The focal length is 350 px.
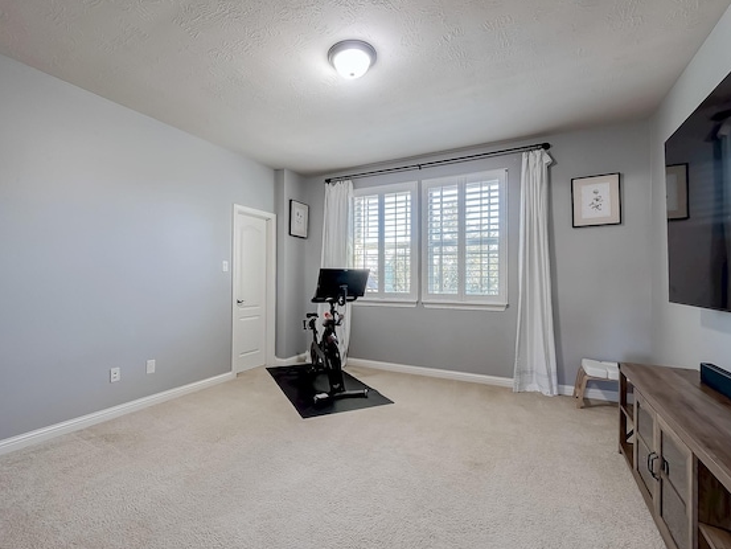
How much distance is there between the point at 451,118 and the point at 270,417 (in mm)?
3094

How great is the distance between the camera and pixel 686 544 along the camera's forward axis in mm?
1386

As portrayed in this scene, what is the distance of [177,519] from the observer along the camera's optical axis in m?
1.67

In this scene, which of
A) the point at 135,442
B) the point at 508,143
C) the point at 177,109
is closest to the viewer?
the point at 135,442

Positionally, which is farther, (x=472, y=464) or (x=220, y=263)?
(x=220, y=263)

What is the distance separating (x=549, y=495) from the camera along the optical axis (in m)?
1.96

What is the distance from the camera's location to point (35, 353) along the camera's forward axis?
237 cm

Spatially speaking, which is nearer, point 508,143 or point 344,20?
point 344,20

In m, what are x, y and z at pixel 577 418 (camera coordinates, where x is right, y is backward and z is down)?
(1.74, -3.01, 1.19)

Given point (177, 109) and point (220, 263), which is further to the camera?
point (220, 263)

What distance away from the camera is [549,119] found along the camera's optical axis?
3.32 m

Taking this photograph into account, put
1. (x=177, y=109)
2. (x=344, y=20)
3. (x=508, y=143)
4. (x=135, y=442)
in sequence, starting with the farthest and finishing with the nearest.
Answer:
(x=508, y=143) > (x=177, y=109) > (x=135, y=442) > (x=344, y=20)

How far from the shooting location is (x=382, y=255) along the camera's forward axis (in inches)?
178

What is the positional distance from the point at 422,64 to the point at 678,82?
1884 mm

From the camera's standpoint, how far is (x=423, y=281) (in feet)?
14.0

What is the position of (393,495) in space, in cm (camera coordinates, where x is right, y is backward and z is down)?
(14, -192, 120)

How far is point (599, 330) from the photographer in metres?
3.51

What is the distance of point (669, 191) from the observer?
7.68 ft

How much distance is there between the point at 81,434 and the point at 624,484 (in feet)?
11.8

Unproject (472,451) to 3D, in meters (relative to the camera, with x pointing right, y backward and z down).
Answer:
(0.72, -2.43, 1.20)

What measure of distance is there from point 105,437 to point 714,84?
454cm

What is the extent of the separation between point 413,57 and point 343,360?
11.3ft

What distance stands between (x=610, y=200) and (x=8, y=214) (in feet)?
15.9
